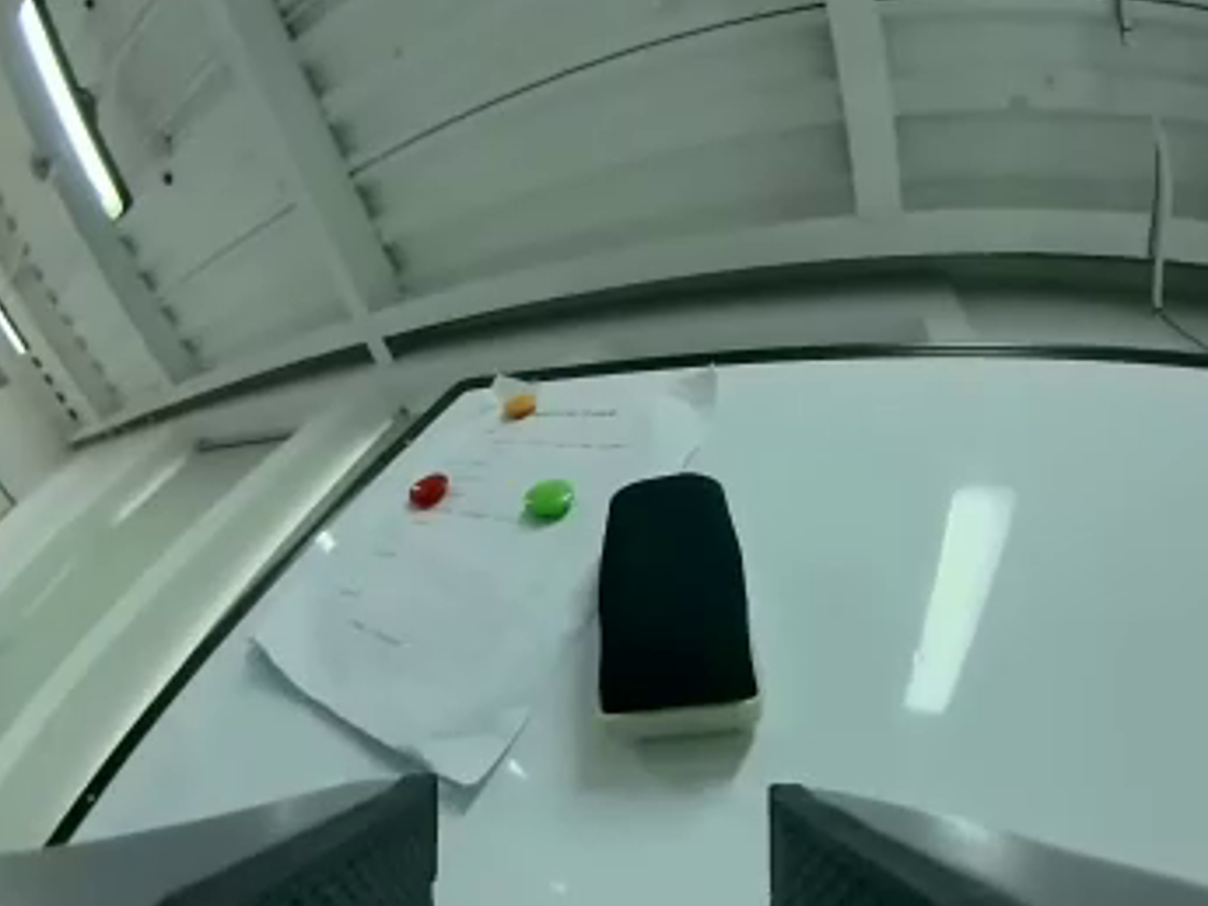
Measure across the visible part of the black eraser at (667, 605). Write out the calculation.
True span ≈ 5.3 cm
Endpoints: (596, 605), (747, 605)
Span in the image = 747 − 596 = 151 px
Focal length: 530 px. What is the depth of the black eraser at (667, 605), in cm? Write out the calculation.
Distance = focal length × true span / span in the image = 530 × 5.3 / 151 = 18.6 cm
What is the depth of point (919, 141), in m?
1.016
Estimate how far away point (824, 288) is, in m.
1.272
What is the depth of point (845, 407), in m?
0.296
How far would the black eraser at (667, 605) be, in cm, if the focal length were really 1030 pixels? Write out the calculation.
Distance = focal length × true span / span in the image = 1030 × 5.3 / 151 = 36.2 cm
